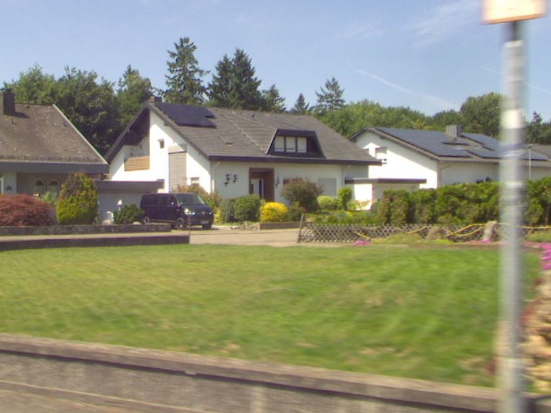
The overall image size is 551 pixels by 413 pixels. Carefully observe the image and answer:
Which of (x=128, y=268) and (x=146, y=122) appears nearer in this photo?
(x=128, y=268)

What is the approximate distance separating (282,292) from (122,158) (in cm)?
4400

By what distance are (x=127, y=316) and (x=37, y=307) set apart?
1.55 metres

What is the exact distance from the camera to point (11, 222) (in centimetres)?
2845

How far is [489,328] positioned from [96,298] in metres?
5.05

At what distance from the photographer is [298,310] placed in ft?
26.3

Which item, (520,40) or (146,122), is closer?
(520,40)

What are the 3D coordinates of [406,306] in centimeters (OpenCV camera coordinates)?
(141, 107, 783)

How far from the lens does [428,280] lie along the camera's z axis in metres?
9.21

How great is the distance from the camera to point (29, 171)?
34269 millimetres

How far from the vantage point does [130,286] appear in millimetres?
10217

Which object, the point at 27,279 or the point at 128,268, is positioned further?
the point at 128,268

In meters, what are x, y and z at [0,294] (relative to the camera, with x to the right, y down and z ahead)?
(-4.12, 1.29, 9.51)

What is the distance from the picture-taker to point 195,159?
4432 cm

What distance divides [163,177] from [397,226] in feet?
84.7

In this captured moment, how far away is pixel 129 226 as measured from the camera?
102ft

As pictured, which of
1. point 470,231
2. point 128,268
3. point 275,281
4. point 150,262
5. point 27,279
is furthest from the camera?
point 470,231

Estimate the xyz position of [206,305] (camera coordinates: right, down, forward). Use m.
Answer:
(-0.89, 1.21, 8.51)

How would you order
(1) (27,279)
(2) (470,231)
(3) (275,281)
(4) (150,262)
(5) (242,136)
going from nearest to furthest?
1. (3) (275,281)
2. (1) (27,279)
3. (4) (150,262)
4. (2) (470,231)
5. (5) (242,136)

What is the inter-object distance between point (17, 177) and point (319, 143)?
23162mm

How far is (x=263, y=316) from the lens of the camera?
25.7 ft

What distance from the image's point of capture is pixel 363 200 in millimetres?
50894

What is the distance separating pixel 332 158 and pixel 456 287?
4216 centimetres
